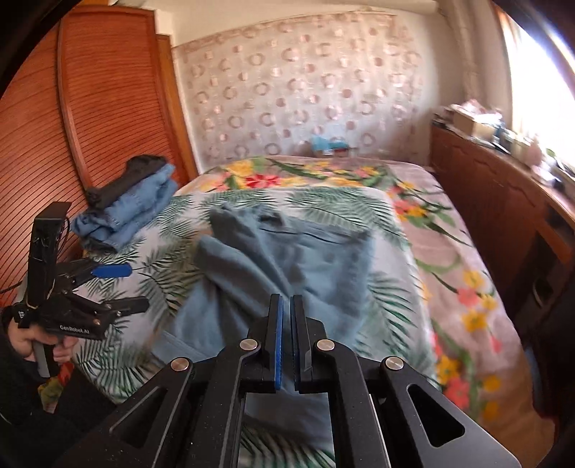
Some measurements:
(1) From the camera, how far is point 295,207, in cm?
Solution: 43.4
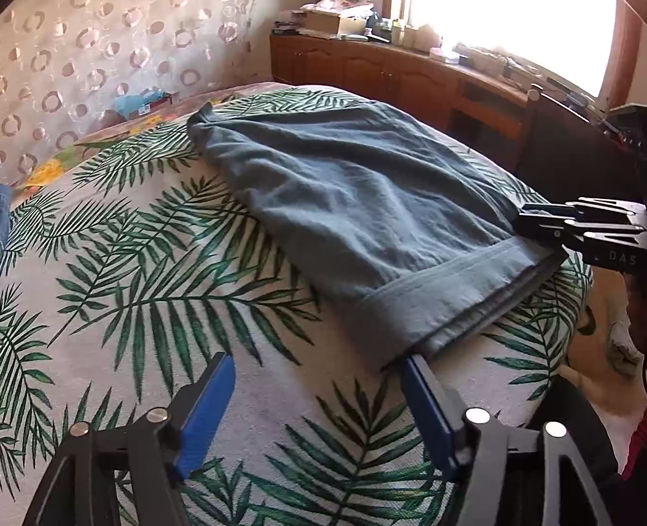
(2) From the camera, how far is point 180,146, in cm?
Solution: 27.1
